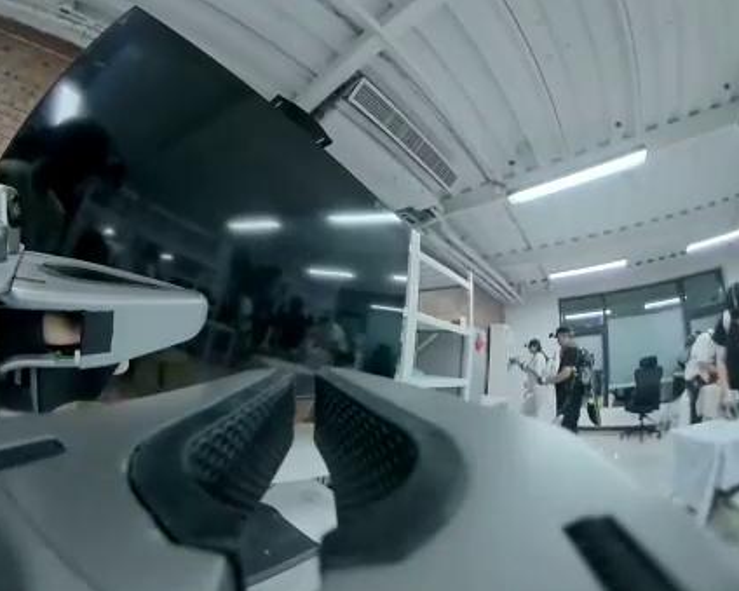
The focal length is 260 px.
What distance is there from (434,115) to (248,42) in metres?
1.48

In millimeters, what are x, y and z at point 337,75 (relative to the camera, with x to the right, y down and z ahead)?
(-126, -1301, 1247)

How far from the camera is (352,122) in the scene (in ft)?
5.07

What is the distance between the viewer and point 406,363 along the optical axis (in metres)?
1.58

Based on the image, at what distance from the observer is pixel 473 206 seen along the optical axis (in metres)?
2.60

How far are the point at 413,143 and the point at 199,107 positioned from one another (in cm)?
177.3

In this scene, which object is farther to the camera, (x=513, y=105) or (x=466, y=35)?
(x=513, y=105)

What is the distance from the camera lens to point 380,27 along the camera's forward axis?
0.97m

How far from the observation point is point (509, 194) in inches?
80.14

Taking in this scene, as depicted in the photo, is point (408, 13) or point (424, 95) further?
point (424, 95)

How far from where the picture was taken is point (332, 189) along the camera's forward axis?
556 mm

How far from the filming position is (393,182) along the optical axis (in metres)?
2.12

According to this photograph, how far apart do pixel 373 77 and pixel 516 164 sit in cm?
151.9

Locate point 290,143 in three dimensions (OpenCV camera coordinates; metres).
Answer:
(-0.148, -0.301, 0.451)

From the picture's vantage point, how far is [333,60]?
1323mm

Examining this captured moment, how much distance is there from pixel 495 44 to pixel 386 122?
87.8 cm

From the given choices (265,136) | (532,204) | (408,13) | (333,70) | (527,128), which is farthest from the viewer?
(532,204)

